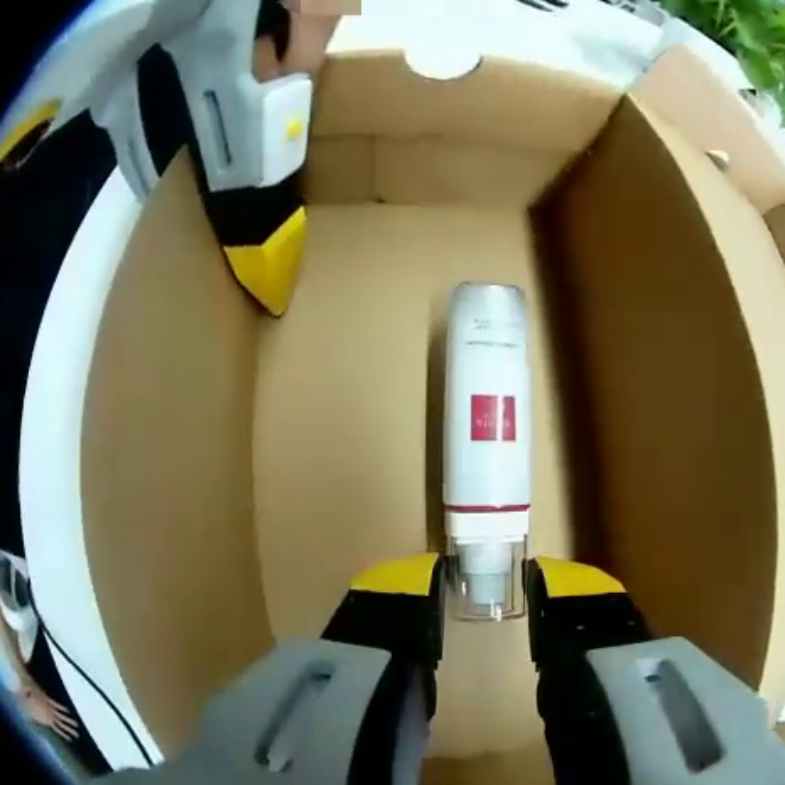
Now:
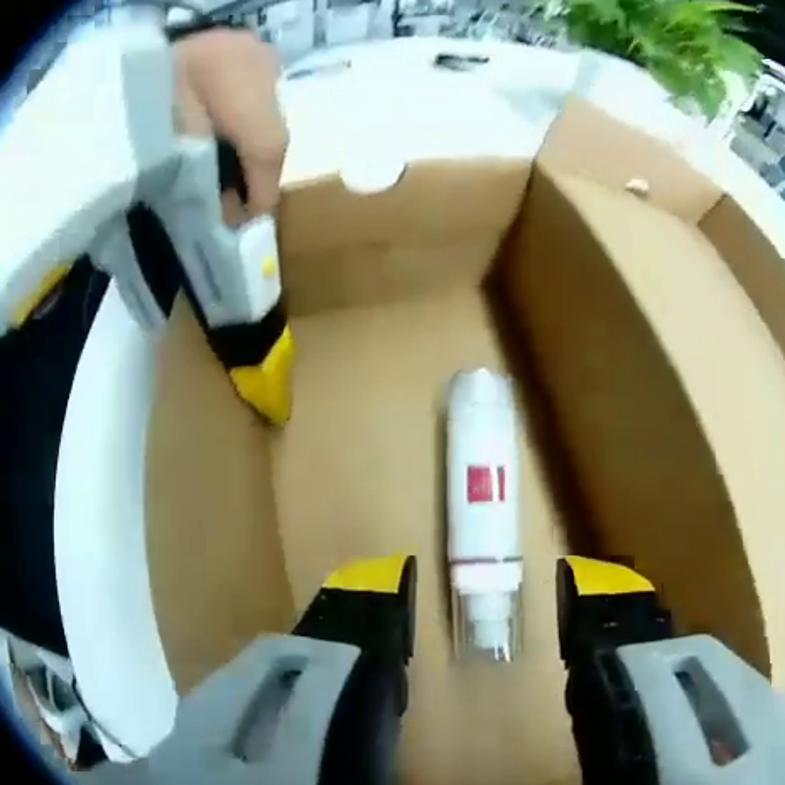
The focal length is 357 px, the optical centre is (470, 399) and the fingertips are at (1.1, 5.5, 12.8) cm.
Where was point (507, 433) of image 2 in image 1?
[522, 360]
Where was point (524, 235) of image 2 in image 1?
[592, 167]
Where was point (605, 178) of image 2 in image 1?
[689, 135]
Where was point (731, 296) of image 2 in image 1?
[783, 288]
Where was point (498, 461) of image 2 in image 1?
[508, 391]
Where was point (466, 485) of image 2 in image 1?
[470, 418]
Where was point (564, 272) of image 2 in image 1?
[636, 211]
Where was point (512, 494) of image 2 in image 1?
[523, 432]
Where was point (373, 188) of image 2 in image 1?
[440, 75]
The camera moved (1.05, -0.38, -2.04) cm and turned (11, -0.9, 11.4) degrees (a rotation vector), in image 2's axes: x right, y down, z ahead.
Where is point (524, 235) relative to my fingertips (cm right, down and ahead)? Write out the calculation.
In image 1: (592, 167)
Lens distortion: too large to triangulate
Estimated depth: about 16.8 cm
Right of the camera: about 2.7 cm
Down from the camera: about -8.4 cm
From the fingertips = (right, down, depth) - fingertips = (2.7, -8.4, 16.8) - (1.1, 5.5, 12.8) = (1.6, -13.9, 4.0) cm
Would the fingertips close on that exact spot? no
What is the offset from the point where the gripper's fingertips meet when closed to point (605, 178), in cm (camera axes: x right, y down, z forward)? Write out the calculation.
In image 1: (689, 135)
Lens distortion: too large to triangulate
Estimated depth: about 15.3 cm
Right of the camera: about 7.1 cm
Down from the camera: about -11.7 cm
From the fingertips = (right, down, depth) - fingertips = (7.1, -11.7, 15.3) - (1.1, 5.5, 12.8) = (6.0, -17.2, 2.5) cm
Would the fingertips close on that exact spot? no
